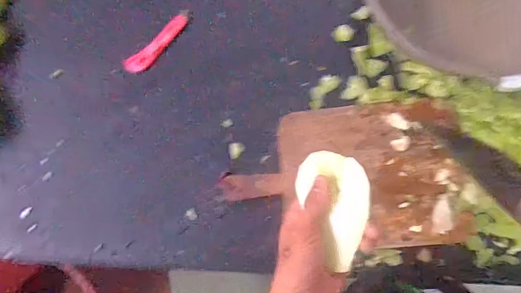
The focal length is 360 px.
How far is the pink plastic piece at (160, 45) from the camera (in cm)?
69.0
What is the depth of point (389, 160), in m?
0.586
